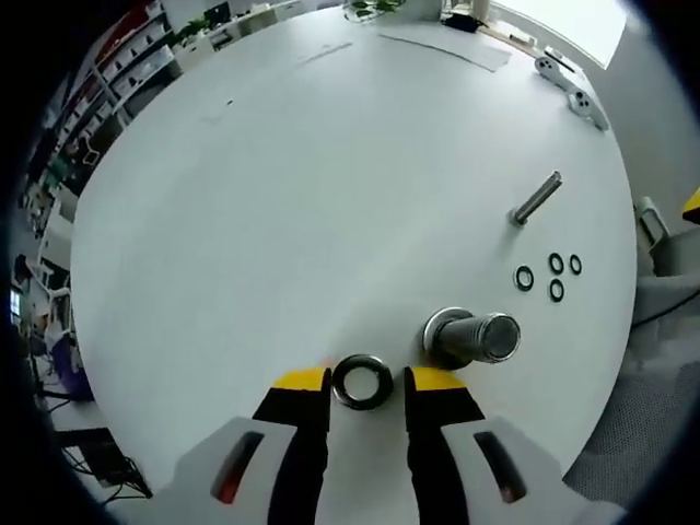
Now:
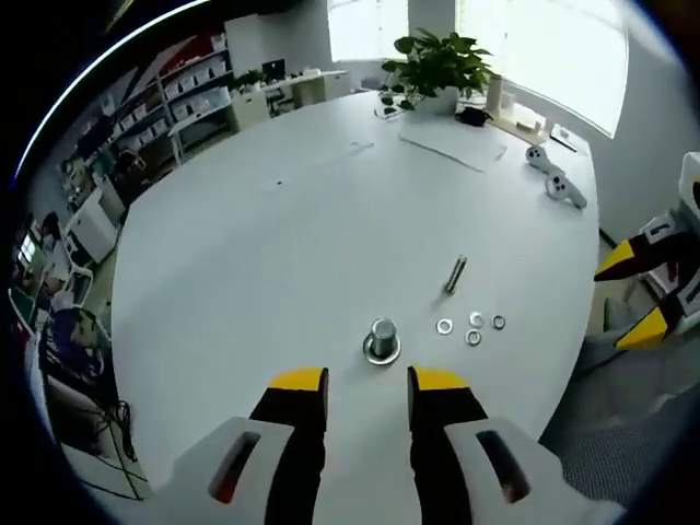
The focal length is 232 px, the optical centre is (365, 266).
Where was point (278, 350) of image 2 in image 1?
[269, 364]
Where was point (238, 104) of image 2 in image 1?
[182, 56]
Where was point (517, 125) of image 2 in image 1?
[511, 37]
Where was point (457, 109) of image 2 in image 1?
[442, 16]
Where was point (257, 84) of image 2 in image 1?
[200, 32]
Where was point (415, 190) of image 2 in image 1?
[425, 84]
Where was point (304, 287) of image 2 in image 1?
[287, 239]
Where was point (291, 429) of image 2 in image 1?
on the gripper
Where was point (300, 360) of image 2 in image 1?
hidden
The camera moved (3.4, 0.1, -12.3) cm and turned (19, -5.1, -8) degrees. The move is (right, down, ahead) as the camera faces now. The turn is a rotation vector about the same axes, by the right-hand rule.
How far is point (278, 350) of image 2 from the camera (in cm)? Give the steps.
Same point in image 1: (269, 364)
Lens distortion: too large to triangulate
Estimated depth: about 23.3 cm
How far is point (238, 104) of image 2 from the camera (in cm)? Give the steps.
Same point in image 1: (182, 56)
Lens distortion: too large to triangulate
Estimated depth: about 188.6 cm
